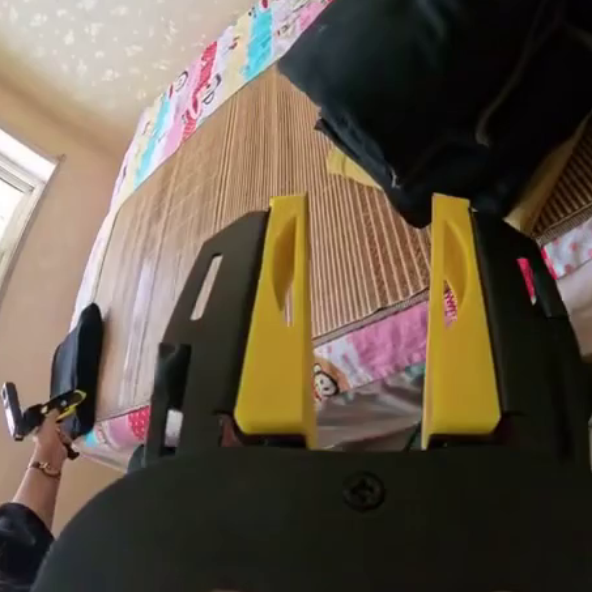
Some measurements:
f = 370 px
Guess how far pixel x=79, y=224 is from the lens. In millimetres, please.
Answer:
Looking through the camera, pixel x=79, y=224 is about 1686mm away.
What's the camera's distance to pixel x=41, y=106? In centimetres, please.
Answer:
In camera coordinates, pixel x=41, y=106 has a depth of 160.2cm.
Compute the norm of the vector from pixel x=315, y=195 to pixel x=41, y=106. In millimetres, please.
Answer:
distance from pixel x=315, y=195 to pixel x=41, y=106 is roughly 1996mm
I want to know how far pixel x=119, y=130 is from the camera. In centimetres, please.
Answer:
From the lens, pixel x=119, y=130 is about 177.8cm away.
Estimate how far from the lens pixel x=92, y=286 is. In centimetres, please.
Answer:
In this image, the depth of pixel x=92, y=286 is roughly 118.7cm.
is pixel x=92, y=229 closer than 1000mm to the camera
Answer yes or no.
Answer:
no
